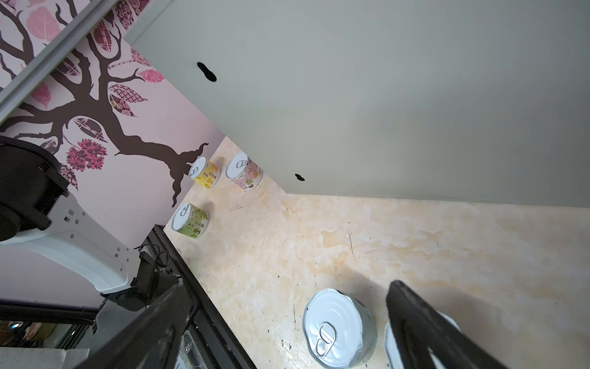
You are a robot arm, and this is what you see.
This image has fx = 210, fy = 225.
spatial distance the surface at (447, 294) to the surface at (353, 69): 266 millimeters.
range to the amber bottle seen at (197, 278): Not in this picture.
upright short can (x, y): (338, 326)
